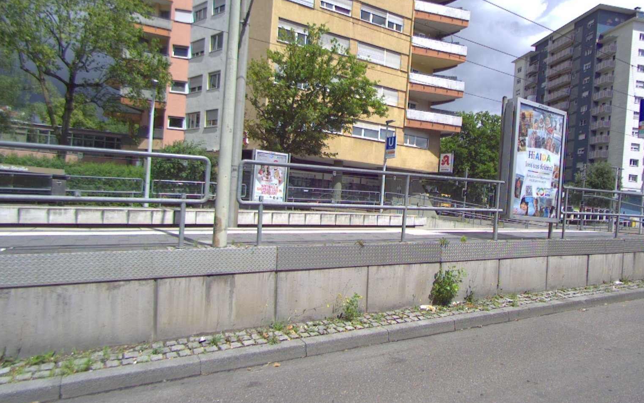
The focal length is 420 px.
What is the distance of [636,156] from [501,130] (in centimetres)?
8633

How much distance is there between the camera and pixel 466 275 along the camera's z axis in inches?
233

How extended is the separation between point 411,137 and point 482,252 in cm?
2996

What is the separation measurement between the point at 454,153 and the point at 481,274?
116ft

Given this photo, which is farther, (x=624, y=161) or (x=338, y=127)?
(x=624, y=161)

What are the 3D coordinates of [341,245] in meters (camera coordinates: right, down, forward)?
(0.24, 0.50, 4.94)

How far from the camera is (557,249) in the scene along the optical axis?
6.82m

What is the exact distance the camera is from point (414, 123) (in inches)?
1276

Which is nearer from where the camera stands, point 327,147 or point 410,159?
point 327,147

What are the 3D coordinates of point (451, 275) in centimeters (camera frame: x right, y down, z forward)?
(183, 100, 575)

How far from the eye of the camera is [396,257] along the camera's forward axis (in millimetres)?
5326

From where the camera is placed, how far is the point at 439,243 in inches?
224

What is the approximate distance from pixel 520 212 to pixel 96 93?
28361 millimetres

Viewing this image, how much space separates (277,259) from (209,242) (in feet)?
2.42

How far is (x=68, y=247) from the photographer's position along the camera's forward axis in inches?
152

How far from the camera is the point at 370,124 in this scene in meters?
31.3

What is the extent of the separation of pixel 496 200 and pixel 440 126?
27.8 meters

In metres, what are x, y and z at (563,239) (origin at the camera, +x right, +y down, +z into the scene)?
(4.22, 0.63, 6.98)

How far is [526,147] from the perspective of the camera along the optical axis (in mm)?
6579

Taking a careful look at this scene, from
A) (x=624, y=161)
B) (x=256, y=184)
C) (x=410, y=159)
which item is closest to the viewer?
(x=256, y=184)

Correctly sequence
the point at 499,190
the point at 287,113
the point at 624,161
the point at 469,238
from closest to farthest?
the point at 469,238 → the point at 499,190 → the point at 287,113 → the point at 624,161

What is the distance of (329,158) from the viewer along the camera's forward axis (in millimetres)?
32511

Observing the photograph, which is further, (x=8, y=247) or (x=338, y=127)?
(x=338, y=127)
